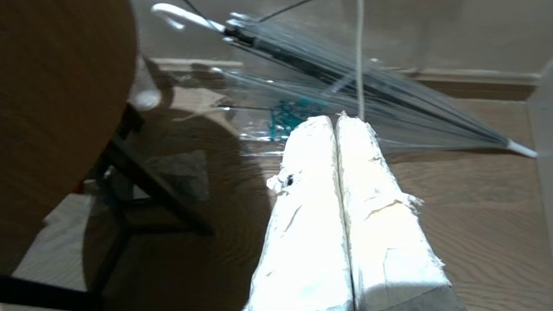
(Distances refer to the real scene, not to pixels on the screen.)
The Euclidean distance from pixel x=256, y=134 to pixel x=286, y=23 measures 22 centimetres.
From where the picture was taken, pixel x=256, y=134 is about 79 centimetres away.
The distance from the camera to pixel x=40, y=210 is 31 centimetres.
